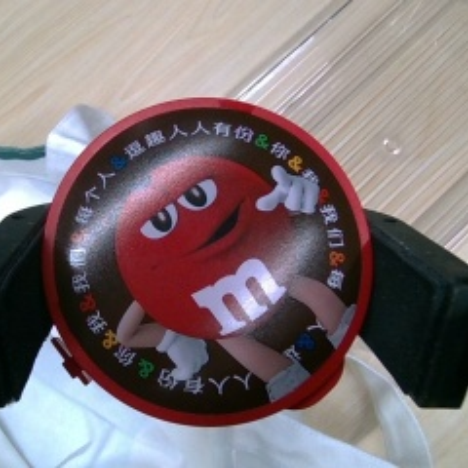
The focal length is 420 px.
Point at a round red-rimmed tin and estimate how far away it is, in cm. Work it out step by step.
Pixel: (207, 275)
Edge pixels: (43, 261), (371, 261)
Apparent size = 371 - 43 = 328 px
Physical size: about 6.7 cm
Depth = focal length * physical size / apparent size = 420 * 6.7 / 328 = 8.6 cm
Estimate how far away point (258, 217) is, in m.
0.086
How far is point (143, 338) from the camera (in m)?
0.086
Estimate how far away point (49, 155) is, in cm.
24.8
